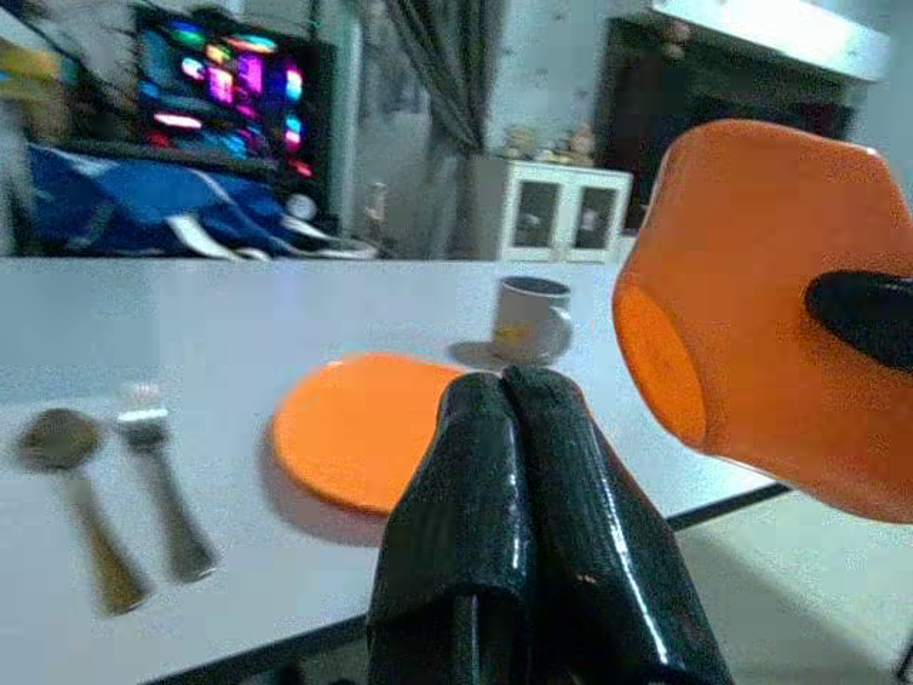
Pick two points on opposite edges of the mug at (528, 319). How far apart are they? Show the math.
Real size: about 7.8 cm
Edges: (497, 317), (571, 323)
Size in the image = sqrt((571 - 497)^2 + (323 - 317)^2) = 74 px
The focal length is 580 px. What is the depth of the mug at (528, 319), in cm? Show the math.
Depth = focal length * real size / size in the image = 580 * 7.8 / 74 = 61.1 cm
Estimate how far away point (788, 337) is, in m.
0.206
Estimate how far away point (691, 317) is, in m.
0.228
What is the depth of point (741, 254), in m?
0.220
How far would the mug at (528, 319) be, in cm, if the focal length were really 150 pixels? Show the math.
Depth = focal length * real size / size in the image = 150 * 7.8 / 74 = 15.8 cm
